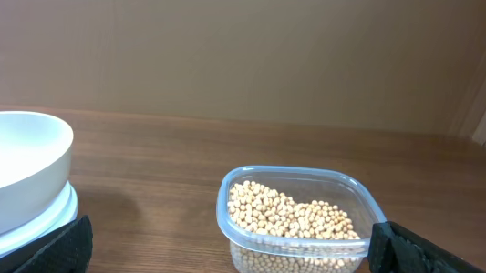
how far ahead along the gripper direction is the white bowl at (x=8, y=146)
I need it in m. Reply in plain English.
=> Counting only the direction the gripper points, the white bowl at (x=8, y=146) is ahead of the jaw tips by 0.234 m.
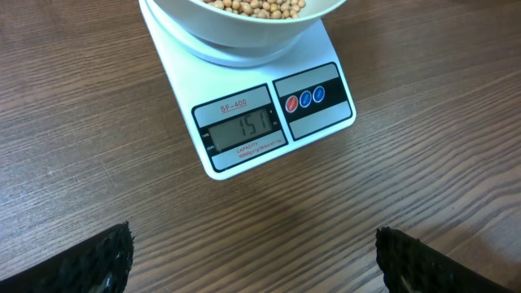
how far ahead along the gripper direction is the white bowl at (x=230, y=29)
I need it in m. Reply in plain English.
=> Counting only the direction the gripper points, the white bowl is ahead of the jaw tips by 0.095 m.
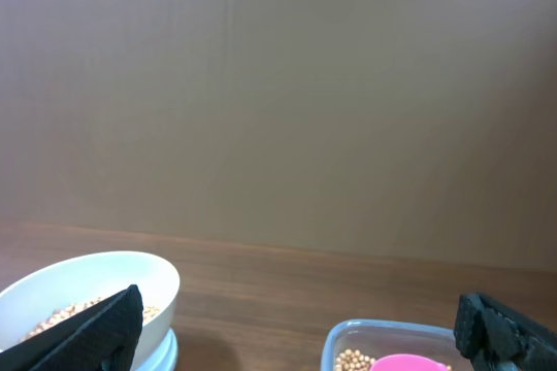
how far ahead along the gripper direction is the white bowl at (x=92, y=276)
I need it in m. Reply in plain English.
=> Counting only the direction the gripper points, the white bowl is ahead of the jaw tips by 0.241 m.
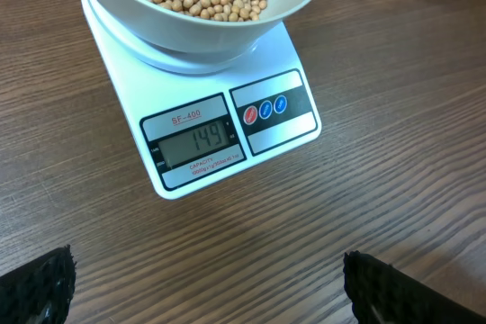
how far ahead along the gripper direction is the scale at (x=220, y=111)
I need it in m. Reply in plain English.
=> Counting only the direction the gripper points, the scale is ahead of the jaw tips by 0.147 m.
